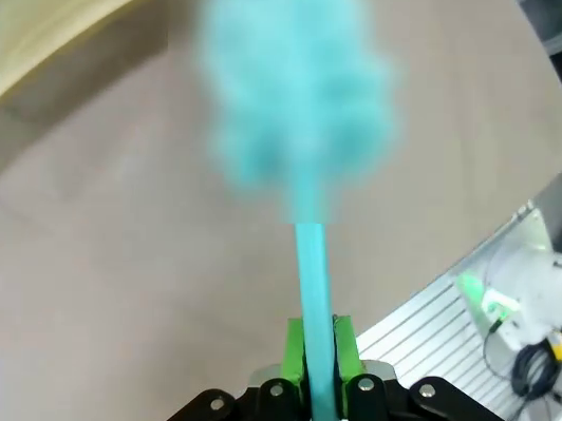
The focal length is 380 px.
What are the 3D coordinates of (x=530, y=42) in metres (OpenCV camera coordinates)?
(0.399, -0.279, 0.486)

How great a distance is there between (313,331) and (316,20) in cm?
9.4

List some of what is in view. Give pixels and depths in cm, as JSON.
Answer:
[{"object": "teal handle", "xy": [313, 276], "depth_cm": 11.4}]

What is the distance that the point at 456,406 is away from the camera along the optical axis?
0.086 m

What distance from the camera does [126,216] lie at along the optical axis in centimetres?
40.9

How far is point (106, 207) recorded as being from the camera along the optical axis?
0.405 m

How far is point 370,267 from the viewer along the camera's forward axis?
453 millimetres

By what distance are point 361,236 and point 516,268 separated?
1.127 feet

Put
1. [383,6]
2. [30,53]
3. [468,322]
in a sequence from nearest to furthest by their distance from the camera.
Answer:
[30,53] < [383,6] < [468,322]

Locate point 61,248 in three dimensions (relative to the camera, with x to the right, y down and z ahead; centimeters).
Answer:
(-25.7, 4.1, 39.7)

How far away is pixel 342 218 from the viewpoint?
446 mm

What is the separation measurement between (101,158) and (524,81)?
598 mm

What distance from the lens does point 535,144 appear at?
0.490m

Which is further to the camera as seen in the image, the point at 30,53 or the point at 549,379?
the point at 549,379

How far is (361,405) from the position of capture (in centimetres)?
9.1

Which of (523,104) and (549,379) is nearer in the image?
(523,104)

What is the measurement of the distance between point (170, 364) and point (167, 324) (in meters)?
0.052

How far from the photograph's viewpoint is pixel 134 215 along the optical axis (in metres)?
0.410
